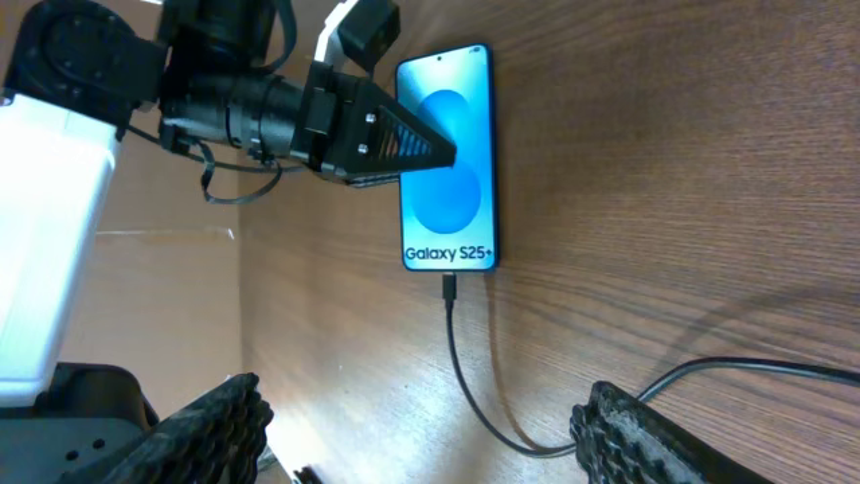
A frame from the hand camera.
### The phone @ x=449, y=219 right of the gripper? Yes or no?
Yes

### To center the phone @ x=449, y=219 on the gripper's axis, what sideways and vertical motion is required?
To center the phone @ x=449, y=219 on the tool axis, the gripper moves 2 cm right and 5 cm down.

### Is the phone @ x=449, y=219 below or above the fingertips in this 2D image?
In the 2D image, the phone @ x=449, y=219 is above the fingertips.

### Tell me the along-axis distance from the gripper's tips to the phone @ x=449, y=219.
The forward offset of the phone @ x=449, y=219 from the gripper's fingertips along the gripper's pointing direction is 23 cm.

